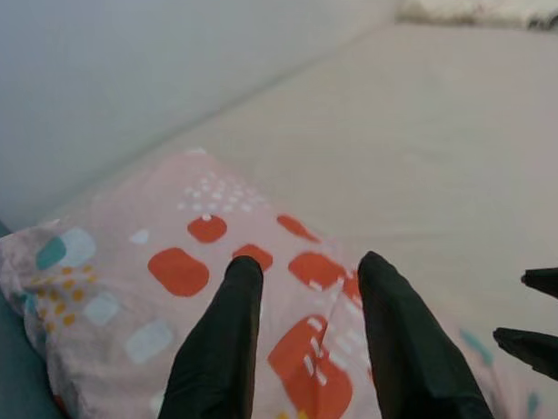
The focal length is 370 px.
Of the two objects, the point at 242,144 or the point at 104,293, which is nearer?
the point at 104,293

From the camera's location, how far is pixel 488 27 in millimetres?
1011

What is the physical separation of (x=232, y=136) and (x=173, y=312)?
0.558 metres

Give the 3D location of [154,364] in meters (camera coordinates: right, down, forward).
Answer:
(-0.105, 0.132, 0.312)

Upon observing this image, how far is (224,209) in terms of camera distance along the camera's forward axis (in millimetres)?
453

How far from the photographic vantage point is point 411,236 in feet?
1.808

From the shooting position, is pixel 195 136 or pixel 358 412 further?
pixel 195 136

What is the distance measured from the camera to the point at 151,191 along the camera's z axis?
489mm

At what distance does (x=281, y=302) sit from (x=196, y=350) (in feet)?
0.930

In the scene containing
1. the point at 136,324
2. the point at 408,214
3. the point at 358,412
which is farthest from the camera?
the point at 408,214

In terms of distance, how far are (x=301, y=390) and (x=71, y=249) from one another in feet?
1.037

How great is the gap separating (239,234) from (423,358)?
1.172 feet

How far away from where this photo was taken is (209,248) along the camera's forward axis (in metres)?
0.398

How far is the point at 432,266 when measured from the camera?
20.08 inches

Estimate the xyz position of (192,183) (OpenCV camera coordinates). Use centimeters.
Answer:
(-11.8, -3.6, 50.2)

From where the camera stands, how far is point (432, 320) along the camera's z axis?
0.242ft

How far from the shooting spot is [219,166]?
1.880 feet

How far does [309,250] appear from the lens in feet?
1.312

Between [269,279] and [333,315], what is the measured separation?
0.237 feet

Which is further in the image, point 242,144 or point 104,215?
point 242,144

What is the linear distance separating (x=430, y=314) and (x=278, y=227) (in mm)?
355

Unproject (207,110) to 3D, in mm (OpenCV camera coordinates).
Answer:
(-173, -240, 895)

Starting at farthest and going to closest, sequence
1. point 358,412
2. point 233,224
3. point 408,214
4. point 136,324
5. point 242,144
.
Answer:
1. point 242,144
2. point 408,214
3. point 233,224
4. point 136,324
5. point 358,412
